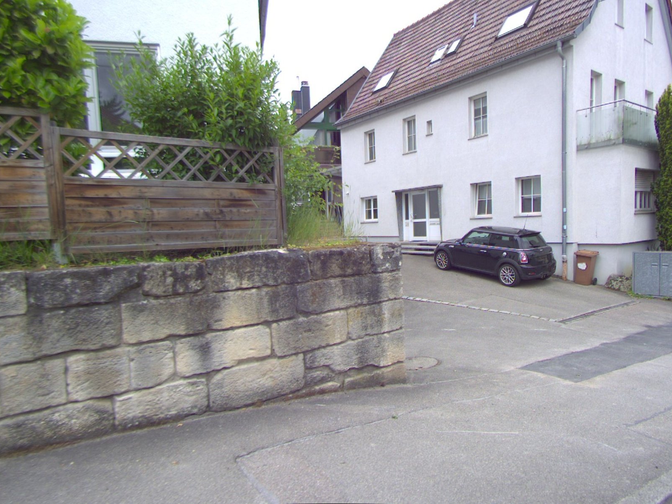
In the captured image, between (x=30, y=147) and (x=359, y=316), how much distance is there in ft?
9.45

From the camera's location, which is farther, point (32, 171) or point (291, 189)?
point (291, 189)

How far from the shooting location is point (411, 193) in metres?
17.3

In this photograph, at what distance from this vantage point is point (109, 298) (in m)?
2.78

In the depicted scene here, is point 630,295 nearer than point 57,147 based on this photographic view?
No

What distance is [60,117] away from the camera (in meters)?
3.32

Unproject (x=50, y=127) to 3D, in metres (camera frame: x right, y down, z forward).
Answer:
(-2.01, -0.85, 2.93)

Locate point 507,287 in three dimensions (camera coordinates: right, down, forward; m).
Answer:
(4.42, 0.88, 10.61)

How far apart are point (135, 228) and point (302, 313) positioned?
4.90 ft

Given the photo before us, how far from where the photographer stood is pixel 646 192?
12.6 metres

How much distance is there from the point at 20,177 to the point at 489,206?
43.0ft

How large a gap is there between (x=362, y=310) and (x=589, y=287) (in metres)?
9.37

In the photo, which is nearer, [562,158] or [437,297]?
[437,297]

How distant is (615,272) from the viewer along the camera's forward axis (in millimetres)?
11177

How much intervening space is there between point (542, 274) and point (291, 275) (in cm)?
1066

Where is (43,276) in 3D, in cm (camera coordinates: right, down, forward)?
(-180, 15, 255)

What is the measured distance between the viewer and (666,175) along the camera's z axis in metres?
11.1

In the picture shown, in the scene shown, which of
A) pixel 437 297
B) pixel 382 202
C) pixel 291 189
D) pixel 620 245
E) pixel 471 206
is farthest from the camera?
pixel 382 202

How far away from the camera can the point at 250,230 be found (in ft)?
12.4

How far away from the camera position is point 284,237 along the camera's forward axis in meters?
4.26

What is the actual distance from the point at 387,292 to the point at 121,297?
235 centimetres

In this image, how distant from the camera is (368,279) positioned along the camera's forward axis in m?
3.98

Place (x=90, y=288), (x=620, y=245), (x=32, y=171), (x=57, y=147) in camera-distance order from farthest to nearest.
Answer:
(x=620, y=245) > (x=57, y=147) > (x=32, y=171) > (x=90, y=288)
